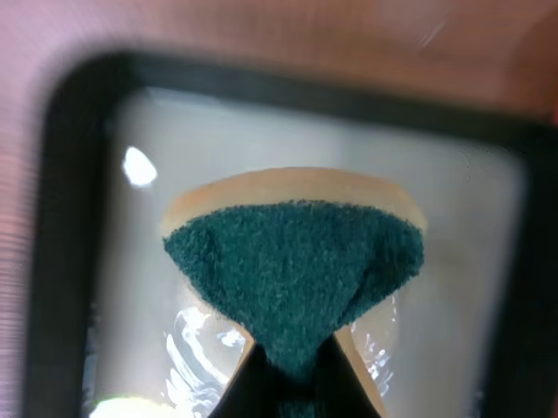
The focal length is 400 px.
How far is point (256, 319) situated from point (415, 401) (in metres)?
0.131

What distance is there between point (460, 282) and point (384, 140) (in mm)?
69

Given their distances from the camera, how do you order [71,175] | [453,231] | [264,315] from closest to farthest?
1. [264,315]
2. [71,175]
3. [453,231]

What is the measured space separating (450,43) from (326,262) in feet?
0.418

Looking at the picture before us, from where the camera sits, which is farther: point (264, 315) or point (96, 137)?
point (96, 137)

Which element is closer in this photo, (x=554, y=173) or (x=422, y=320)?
(x=554, y=173)

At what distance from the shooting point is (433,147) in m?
0.158

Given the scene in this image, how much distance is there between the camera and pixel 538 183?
151 millimetres

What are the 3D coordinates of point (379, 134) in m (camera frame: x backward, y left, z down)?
(-0.158, -0.040, -0.030)

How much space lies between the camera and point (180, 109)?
15.7 centimetres

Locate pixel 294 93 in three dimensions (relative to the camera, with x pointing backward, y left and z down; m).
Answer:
(-0.139, -0.006, -0.040)

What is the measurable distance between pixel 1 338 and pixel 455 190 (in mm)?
200

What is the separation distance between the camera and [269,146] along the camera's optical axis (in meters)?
0.159

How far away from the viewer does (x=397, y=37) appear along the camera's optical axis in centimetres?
15.9

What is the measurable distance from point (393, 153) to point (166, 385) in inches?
5.38

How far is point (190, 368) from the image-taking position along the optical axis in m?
0.171

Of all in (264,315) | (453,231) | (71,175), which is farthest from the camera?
(453,231)

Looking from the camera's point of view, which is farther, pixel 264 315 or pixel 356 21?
pixel 356 21

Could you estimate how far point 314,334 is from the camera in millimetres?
77

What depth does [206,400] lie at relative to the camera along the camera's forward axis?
17.3 cm

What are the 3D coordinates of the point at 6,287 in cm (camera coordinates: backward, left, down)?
(-17.0, 11.3, 3.3)

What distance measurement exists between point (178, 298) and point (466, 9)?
0.168 m

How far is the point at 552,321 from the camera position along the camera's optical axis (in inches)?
5.48
